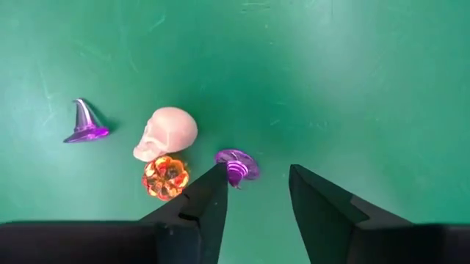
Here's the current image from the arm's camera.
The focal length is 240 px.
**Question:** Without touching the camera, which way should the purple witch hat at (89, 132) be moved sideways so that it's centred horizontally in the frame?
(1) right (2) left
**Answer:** 1

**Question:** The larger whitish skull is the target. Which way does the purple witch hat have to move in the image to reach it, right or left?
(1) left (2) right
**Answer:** 2

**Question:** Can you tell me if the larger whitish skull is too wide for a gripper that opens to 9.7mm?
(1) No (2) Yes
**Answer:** 2

